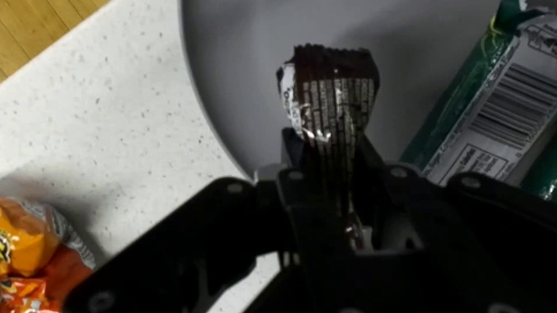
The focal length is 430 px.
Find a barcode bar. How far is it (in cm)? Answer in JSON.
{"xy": [527, 94], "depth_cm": 17.3}
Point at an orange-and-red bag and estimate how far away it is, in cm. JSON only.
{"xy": [13, 239], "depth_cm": 24.9}
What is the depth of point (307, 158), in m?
0.142
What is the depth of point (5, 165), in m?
0.293
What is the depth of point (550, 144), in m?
0.194
